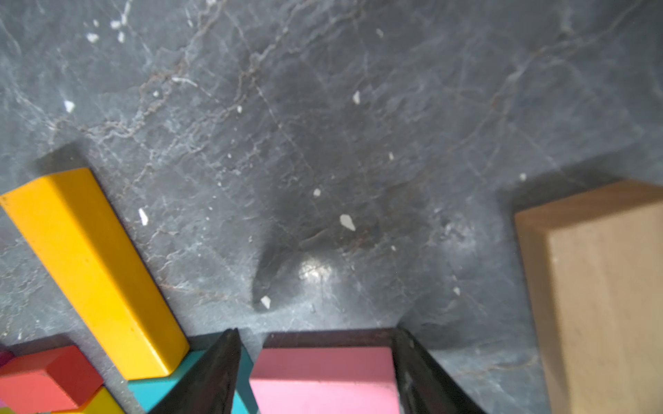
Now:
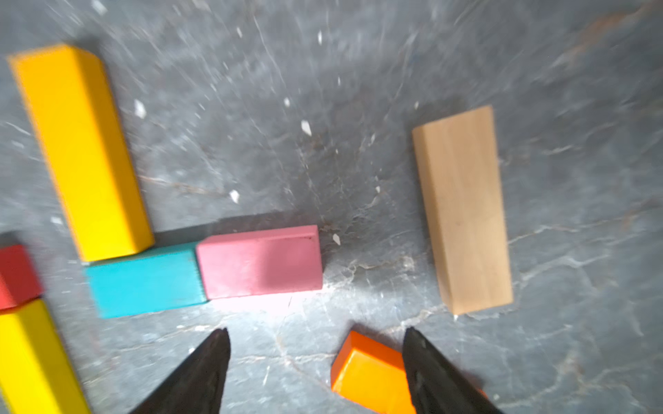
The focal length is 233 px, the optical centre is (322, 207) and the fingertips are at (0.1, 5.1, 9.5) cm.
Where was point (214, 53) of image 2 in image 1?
[212, 142]
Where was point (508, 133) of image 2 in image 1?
out of view
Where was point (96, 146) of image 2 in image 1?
[104, 278]
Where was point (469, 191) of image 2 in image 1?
[627, 322]
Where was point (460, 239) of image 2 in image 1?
[603, 381]
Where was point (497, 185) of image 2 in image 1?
out of view
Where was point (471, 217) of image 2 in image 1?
[627, 355]
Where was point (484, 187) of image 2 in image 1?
[660, 316]
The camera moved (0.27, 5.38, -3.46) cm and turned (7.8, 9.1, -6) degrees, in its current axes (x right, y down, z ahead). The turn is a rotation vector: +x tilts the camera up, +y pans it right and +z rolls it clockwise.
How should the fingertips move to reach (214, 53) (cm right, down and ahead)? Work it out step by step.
In image 1: (212, 142)
Lens distortion: small
Corrected for the turn = (212, 142) rotated by (-7.8, -9.1, 6) degrees = (174, 157)
Shift in y = 157 - 53 = 104 px
Pixels from centre = 157 - 207 = -50 px
Depth = (focal length * move down - pixels from centre * move ahead) / shift = (233 * 5.38 - (-50) * (-3.46)) / 104 = (1253.54 - 173) / 104 = 1080.54 / 104 = 10.4 cm
Right of the camera ~ -4.8 cm
Down from the camera ~ -6.4 cm
From the fingertips = (right, down, depth) - fingertips = (-4.8, -6.4, 10.4) - (0.1, 5.1, 9.5) = (-4.9, -11.5, 0.9) cm
Between the fingers? no
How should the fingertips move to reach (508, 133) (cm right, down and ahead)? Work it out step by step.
In image 1: out of view, so can't triangulate
Estimated depth ~ 11.4 cm
Right of the camera ~ 9.2 cm
Down from the camera ~ -3.4 cm
From the fingertips = (right, down, depth) - fingertips = (9.2, -3.4, 11.4) - (0.1, 5.1, 9.5) = (9.1, -8.5, 1.9) cm
Between the fingers? no
